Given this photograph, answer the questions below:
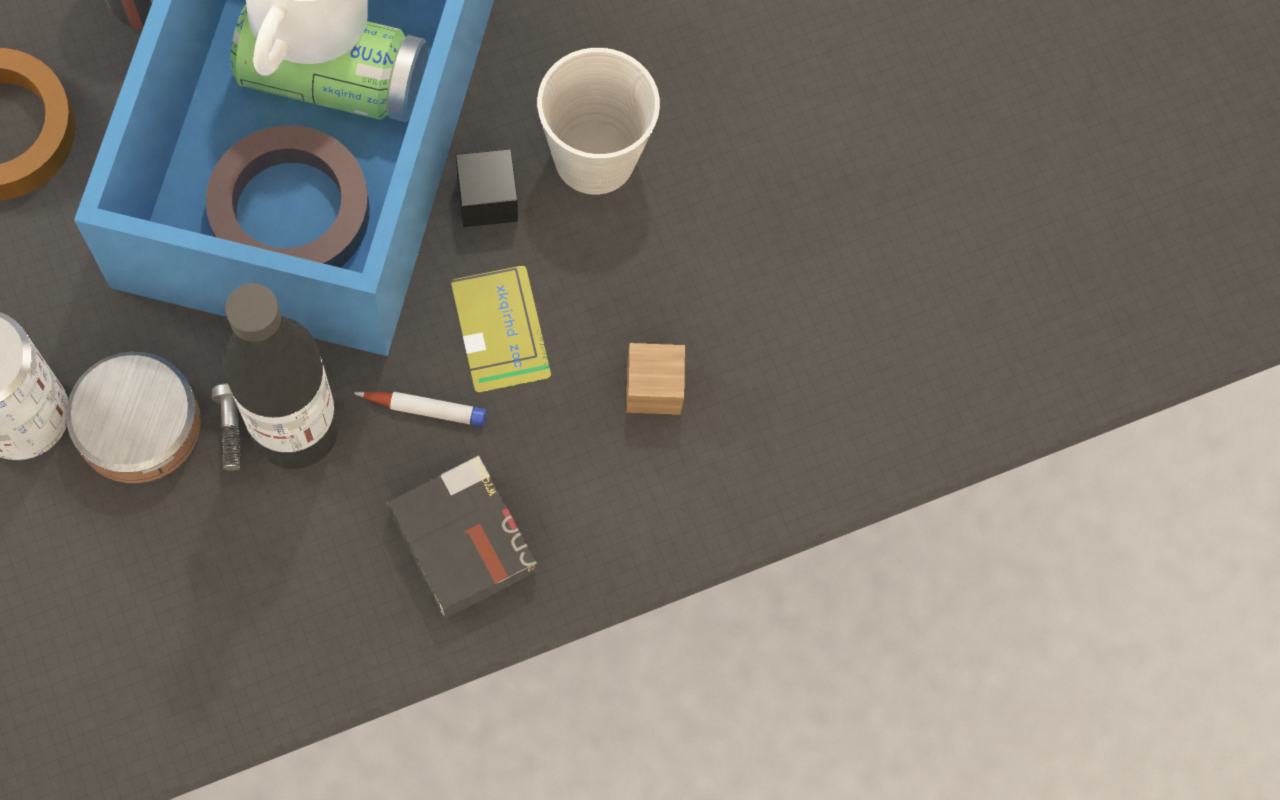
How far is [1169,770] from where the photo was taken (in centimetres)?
220.7

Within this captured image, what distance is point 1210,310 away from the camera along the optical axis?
146.7cm

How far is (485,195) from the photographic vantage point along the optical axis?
1423 millimetres

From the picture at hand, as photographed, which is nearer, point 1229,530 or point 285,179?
point 285,179

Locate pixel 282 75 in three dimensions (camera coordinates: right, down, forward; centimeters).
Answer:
(-25.0, -22.7, 143.0)

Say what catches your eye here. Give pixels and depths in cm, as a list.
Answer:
- box [462,536]: 135.8 cm

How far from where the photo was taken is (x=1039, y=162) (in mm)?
1497

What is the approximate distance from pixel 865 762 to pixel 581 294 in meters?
0.92

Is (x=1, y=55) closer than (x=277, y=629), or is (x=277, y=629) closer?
(x=277, y=629)

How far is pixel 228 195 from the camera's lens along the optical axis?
1427 mm

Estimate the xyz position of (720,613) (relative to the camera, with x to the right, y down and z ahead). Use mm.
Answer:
(88, 233, 2236)

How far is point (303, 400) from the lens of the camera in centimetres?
127.8

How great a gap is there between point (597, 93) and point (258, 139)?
0.792 feet

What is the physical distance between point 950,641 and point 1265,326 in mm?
844

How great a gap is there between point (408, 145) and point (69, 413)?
289 mm

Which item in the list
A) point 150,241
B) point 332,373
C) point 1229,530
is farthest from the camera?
point 1229,530

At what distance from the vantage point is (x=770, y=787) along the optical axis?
7.151 feet

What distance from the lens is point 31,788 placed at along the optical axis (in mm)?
1320
